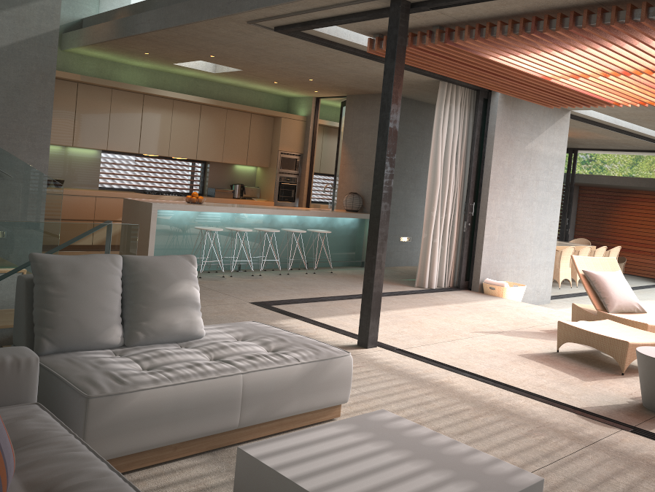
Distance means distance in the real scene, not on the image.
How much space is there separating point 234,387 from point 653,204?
19.6m

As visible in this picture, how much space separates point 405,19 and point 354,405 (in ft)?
10.4

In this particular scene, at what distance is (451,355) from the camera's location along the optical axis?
221 inches

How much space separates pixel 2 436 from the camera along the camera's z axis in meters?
1.76

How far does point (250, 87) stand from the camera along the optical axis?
1161 centimetres

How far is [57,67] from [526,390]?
8.23m

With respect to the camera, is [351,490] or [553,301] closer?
[351,490]

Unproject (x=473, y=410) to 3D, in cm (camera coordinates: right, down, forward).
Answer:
(94, 106, 421)

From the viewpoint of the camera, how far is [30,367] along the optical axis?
261cm

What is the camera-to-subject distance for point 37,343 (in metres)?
3.21

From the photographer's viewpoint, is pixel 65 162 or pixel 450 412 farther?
pixel 65 162

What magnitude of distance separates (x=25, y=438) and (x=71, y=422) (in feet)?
1.81

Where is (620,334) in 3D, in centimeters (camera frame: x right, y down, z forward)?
(266, 80, 585)

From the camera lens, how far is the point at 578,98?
8.38 metres

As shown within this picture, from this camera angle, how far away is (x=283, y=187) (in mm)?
12062

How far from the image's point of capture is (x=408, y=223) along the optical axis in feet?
37.6

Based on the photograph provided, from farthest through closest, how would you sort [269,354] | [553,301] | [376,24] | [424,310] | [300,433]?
[553,301]
[424,310]
[376,24]
[269,354]
[300,433]

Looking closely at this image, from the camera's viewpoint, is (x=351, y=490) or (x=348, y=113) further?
(x=348, y=113)

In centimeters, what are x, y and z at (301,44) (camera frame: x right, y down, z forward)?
(-31, -237, 748)

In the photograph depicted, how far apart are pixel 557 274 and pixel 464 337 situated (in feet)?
23.2

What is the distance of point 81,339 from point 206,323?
2597 mm

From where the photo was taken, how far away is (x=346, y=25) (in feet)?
20.8

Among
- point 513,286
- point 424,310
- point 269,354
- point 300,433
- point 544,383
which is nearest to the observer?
point 300,433
